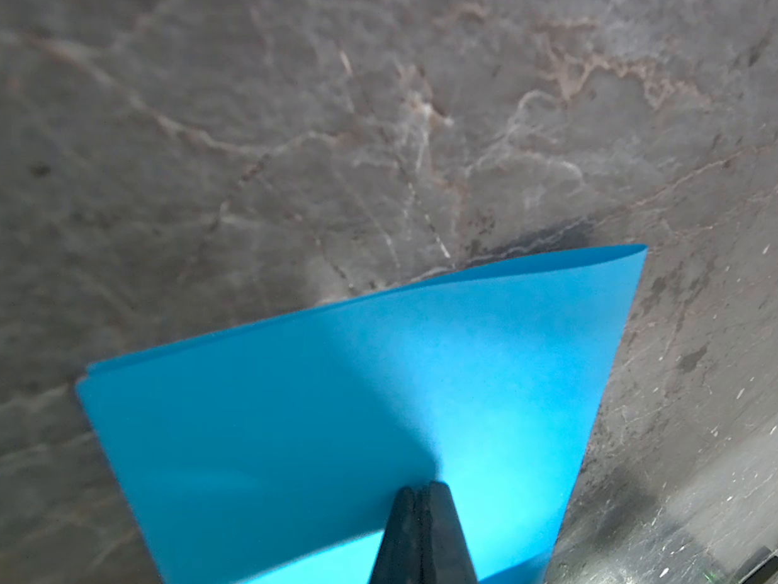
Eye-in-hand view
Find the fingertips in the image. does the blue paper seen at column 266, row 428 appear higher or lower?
higher
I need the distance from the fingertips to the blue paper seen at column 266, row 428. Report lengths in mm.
~45 mm
